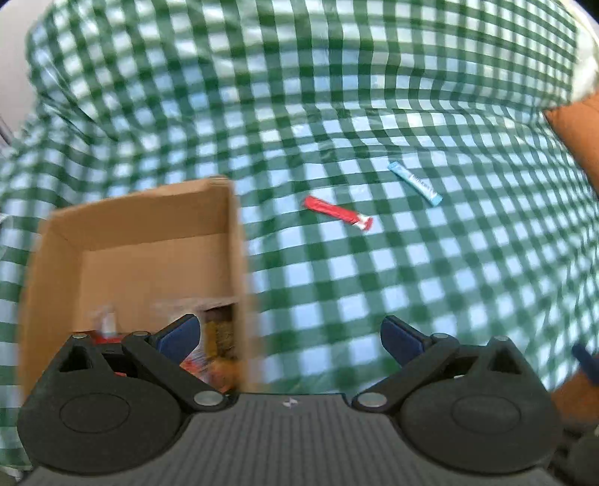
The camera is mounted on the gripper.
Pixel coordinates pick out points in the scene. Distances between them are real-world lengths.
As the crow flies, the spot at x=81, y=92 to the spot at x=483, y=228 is 789 millimetres.
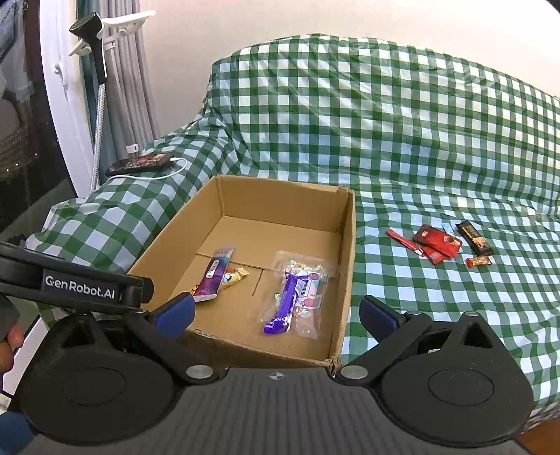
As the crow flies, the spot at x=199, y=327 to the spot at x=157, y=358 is 320 millimetres.
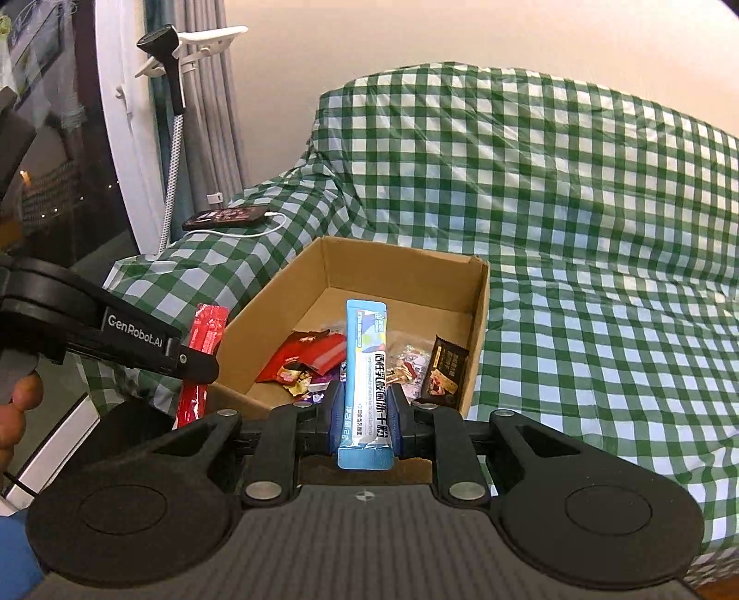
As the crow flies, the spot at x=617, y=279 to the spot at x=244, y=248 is 759 millimetres.
